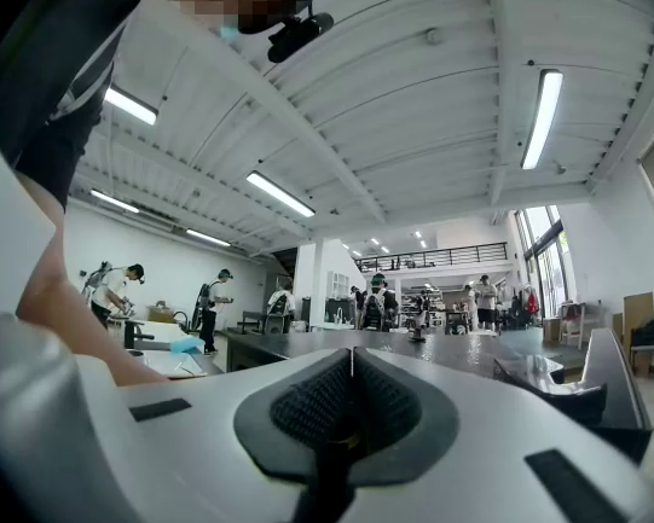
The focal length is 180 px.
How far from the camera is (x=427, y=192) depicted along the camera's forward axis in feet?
8.32

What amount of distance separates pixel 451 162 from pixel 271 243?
14.275 feet

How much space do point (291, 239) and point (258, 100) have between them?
330.9 cm

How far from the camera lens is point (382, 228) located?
11.008ft

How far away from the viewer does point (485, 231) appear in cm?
409.2

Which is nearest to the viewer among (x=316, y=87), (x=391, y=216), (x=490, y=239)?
(x=316, y=87)

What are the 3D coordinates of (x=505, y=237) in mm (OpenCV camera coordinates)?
(5019, -666, 3714)

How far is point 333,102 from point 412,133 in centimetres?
91.0

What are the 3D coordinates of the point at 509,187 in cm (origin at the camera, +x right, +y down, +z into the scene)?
(284.4, -117.4, 192.0)

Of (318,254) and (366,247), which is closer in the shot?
(318,254)

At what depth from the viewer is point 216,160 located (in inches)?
89.34

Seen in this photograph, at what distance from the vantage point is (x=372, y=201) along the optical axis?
2829mm

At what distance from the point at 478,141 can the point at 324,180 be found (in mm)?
2103

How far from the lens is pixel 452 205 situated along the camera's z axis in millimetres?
2603

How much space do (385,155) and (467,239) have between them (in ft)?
13.72

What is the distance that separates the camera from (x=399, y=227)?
3.22 m

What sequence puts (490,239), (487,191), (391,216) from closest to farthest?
(487,191) → (391,216) → (490,239)

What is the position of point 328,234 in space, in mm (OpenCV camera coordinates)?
(21, -585, 4008)

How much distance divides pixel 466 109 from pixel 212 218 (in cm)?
510.0

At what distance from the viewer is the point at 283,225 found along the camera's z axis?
3827 millimetres

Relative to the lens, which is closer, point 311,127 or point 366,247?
point 311,127

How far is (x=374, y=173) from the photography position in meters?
2.33

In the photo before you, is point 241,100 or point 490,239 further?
point 490,239
